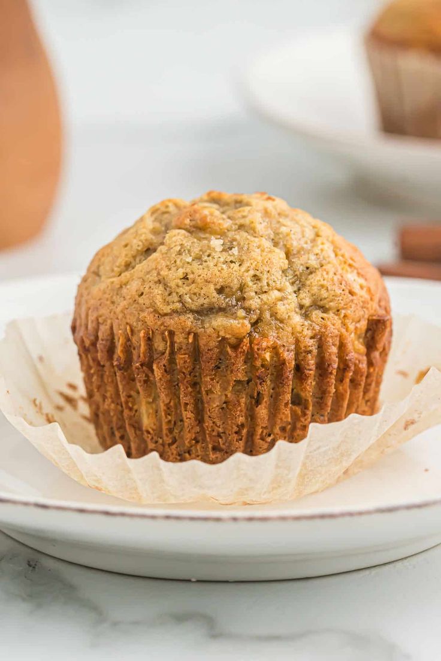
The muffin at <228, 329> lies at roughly 331 mm from the camera.
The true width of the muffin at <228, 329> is 69 mm.
